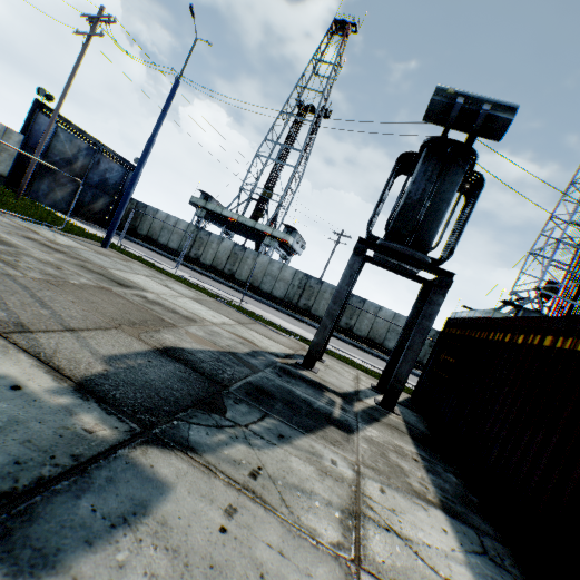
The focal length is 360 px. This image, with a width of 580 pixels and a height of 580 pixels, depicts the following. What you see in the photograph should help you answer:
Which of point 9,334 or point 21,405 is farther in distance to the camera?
point 9,334

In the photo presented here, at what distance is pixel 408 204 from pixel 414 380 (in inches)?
605

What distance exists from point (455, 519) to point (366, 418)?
276 centimetres

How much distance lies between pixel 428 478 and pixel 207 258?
28.4m

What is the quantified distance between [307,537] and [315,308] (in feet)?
87.9

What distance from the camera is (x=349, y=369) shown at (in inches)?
492

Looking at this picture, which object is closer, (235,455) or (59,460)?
(59,460)

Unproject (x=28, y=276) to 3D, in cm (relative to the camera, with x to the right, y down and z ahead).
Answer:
(-457, -23, 592)

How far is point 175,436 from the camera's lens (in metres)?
3.25

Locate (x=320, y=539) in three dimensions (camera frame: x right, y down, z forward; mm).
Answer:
(225, 1945, 2832)

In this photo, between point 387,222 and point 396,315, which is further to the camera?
point 396,315

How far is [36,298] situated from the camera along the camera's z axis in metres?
5.04

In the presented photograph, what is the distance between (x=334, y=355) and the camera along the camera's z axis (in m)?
14.4

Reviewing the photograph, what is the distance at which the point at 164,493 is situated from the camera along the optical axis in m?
2.49

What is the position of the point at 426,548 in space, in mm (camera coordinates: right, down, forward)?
(1267, 2416, 3466)

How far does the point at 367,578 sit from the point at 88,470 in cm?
214

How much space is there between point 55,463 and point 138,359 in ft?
7.99

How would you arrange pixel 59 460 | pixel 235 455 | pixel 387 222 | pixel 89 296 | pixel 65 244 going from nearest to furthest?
pixel 59 460
pixel 235 455
pixel 89 296
pixel 387 222
pixel 65 244

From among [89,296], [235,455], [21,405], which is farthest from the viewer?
[89,296]

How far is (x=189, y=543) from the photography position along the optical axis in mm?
2181

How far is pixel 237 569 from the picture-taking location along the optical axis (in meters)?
2.18

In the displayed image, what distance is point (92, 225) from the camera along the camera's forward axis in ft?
91.0

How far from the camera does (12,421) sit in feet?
8.02
